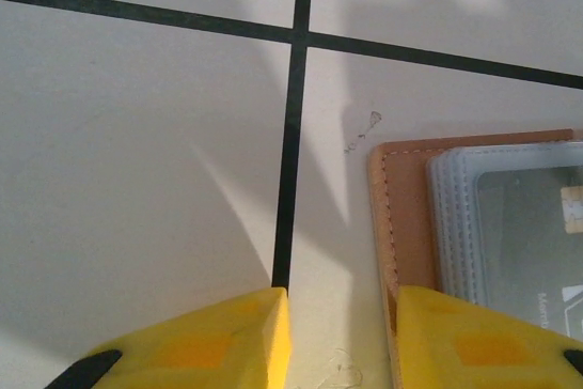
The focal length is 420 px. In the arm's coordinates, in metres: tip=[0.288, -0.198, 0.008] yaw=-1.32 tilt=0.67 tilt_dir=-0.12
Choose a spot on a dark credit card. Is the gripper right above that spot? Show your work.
Dark credit card: pixel (578, 264)
Going straight down, the gripper lands at: (335, 303)
Error right in the image ≈ 0.058 m
Error up in the image ≈ 0.008 m
Image right, in the arm's axes = (cos(yaw), sin(yaw)) = (cos(-1.32), sin(-1.32)) = (0.248, -0.969)
Image up, in the arm's axes = (-sin(yaw), cos(yaw)) = (0.969, 0.248)
Move = error right × image right + error up × image up = 0.058 × (0.248, -0.969) + 0.008 × (0.969, 0.248) = (0.022, -0.054) m
Target = tip + move = (0.288, -0.198) + (0.022, -0.054) = (0.310, -0.252) m
Length of the move = √(0.022² + (-0.054)²) = 0.058 m
Lined up (within 0.02 m)? 0.058 ≥ 0.02, so no
